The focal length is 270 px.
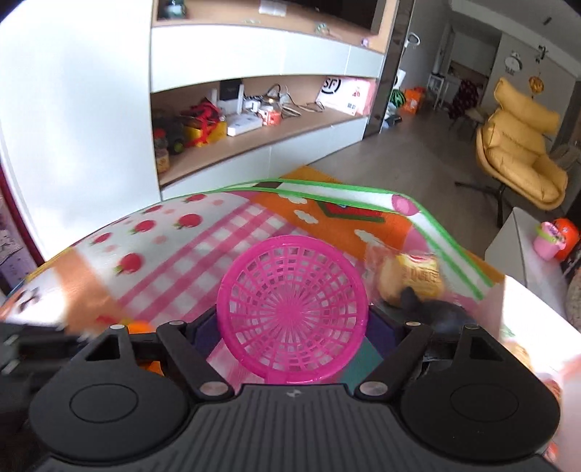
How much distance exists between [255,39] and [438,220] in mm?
1283

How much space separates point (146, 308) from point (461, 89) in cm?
408.8

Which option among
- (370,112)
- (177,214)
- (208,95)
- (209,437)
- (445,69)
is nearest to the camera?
(209,437)

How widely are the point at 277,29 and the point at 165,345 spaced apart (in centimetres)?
109.8

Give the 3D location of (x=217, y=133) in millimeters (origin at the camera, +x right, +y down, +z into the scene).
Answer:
(-320, -459, 1017)

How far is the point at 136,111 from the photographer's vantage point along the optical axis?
578 millimetres

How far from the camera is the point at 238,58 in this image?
74.6 cm

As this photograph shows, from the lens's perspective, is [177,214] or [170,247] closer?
[170,247]

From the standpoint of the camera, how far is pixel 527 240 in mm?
646

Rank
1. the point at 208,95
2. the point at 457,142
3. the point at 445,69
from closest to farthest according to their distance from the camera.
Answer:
the point at 208,95
the point at 457,142
the point at 445,69

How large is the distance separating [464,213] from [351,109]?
103.3 centimetres

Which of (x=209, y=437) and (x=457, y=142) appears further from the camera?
(x=457, y=142)

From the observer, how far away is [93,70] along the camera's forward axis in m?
0.404

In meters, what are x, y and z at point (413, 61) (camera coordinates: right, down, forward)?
(1.663, -2.584, 2.879)

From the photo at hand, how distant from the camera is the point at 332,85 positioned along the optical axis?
65.33 inches

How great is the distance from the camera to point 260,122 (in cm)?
120.6

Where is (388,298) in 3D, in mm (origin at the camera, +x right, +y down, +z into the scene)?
(86, 49, 236)

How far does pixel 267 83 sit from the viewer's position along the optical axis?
51.73 inches

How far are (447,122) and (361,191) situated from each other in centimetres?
418.5

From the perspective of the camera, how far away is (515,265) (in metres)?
0.612

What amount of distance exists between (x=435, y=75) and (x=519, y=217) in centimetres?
463.5

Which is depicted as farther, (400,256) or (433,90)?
(433,90)

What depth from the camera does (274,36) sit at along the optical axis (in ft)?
2.592
